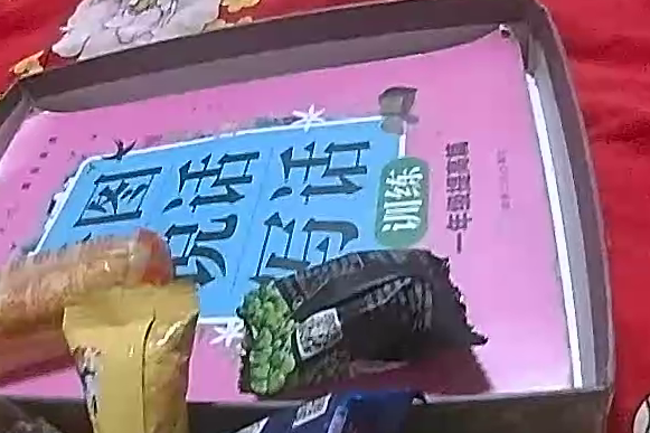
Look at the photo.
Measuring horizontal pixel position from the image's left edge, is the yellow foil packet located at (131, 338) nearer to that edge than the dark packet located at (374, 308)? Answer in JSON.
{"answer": "yes"}

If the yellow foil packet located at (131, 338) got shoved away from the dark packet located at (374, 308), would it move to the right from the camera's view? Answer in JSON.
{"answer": "no"}

